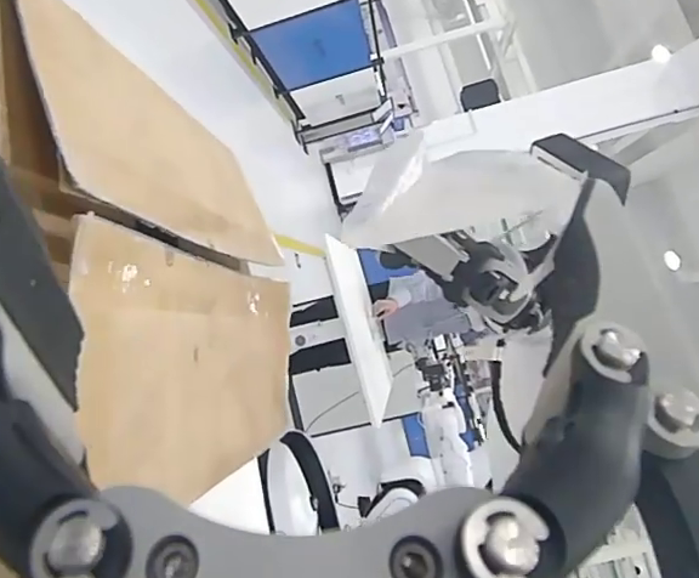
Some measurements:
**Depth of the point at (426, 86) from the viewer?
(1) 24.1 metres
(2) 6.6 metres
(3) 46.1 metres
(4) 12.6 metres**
(2)

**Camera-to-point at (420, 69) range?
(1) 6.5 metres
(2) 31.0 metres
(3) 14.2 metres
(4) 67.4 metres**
(1)

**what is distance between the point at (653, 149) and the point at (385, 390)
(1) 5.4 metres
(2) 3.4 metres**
(1)

